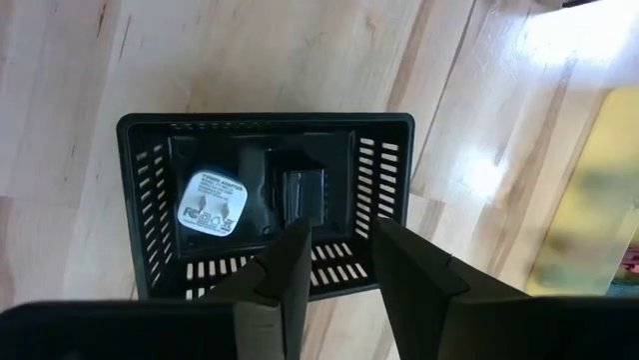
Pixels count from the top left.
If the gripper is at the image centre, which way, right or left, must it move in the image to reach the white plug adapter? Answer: left
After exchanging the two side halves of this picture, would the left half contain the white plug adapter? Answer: no
